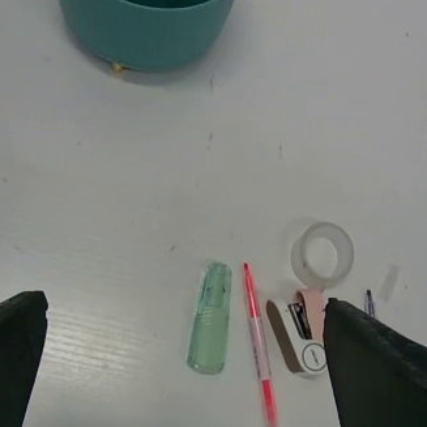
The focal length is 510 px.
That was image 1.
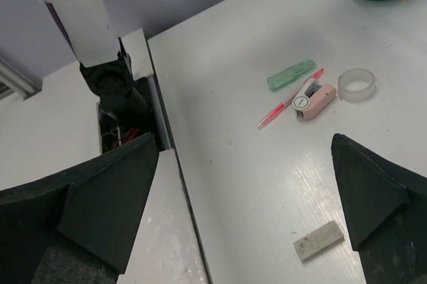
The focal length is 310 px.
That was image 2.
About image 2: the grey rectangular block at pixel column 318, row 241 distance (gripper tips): 23.8 cm
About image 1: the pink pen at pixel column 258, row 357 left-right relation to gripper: right
